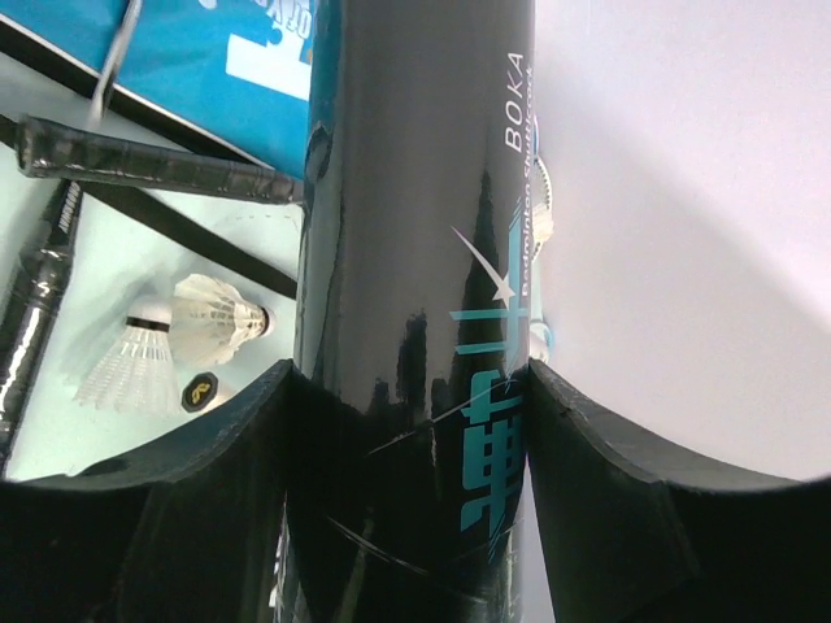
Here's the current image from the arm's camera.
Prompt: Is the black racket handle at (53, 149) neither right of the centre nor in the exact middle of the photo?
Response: yes

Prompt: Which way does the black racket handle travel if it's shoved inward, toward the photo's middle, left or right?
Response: right

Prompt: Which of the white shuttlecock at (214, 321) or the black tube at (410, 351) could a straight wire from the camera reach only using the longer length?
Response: the white shuttlecock

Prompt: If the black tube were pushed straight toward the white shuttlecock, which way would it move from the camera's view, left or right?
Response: left

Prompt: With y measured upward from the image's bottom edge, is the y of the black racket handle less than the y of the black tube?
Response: no

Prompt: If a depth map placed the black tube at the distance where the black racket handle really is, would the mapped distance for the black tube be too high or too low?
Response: too high

